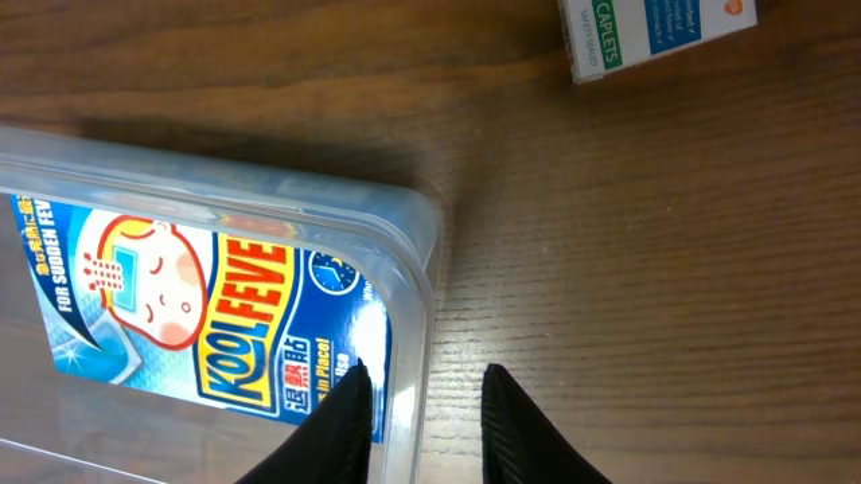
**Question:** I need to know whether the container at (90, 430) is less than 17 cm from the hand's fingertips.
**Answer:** no

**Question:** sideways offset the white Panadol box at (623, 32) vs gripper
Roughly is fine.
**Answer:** It's 6 cm to the right.

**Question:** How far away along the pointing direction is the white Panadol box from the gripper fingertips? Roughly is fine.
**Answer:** Looks like 7 cm.

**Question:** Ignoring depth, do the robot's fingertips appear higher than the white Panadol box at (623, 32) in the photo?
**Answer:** No.

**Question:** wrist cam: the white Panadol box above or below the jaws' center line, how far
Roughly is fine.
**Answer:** Nudge it 7 cm up.

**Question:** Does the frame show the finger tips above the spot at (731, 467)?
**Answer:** Yes.

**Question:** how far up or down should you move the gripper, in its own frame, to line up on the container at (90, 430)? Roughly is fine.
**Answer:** Move 15 cm down.

